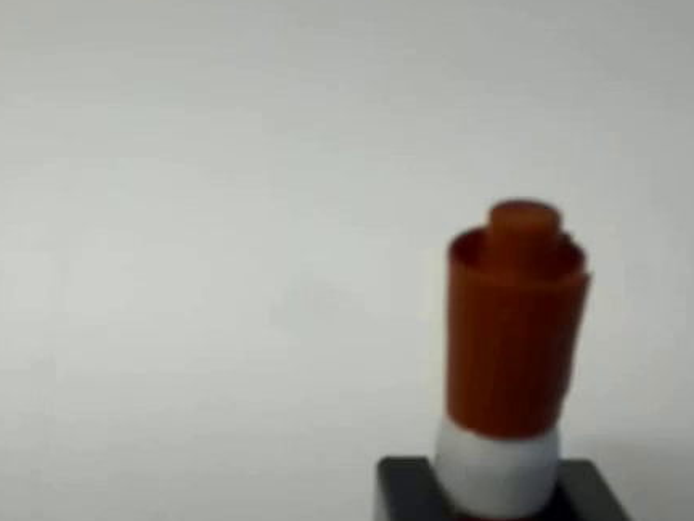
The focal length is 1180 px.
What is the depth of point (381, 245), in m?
0.238
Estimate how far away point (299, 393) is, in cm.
23.9
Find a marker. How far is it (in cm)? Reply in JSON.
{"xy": [514, 259], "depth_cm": 13.2}
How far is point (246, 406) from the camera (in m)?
0.242
